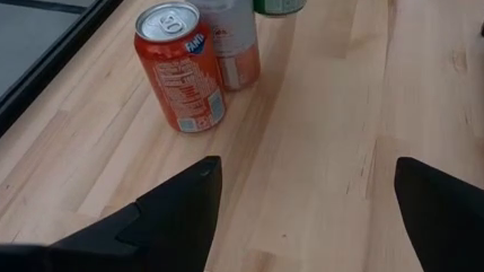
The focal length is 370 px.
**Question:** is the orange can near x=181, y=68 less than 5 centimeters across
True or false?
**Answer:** false

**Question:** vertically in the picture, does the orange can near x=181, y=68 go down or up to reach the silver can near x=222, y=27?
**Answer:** up

